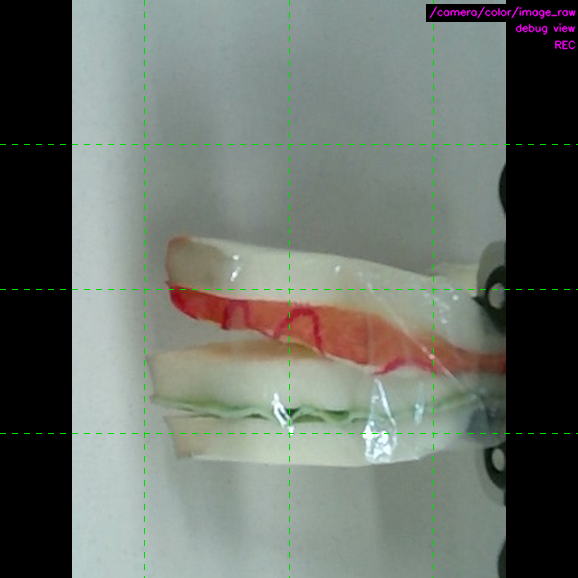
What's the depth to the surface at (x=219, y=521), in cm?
18.3

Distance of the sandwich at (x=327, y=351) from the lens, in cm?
12.3

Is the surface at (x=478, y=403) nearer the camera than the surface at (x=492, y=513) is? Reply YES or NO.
YES

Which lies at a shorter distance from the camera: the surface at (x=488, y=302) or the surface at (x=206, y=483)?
surface at (x=488, y=302)

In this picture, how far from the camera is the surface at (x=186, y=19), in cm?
20.1

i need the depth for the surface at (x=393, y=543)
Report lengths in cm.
20.4

